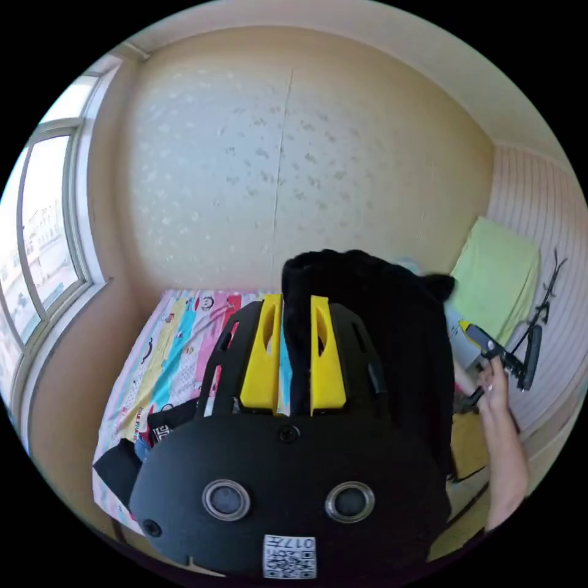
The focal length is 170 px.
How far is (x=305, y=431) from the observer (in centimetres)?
4.8

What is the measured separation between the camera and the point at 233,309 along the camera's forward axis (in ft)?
3.62

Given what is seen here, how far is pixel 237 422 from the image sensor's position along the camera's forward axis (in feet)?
0.16

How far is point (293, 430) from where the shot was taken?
0.160 feet

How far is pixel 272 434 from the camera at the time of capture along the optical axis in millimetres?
46

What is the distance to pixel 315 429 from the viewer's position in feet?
0.16

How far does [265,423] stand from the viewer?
0.05m
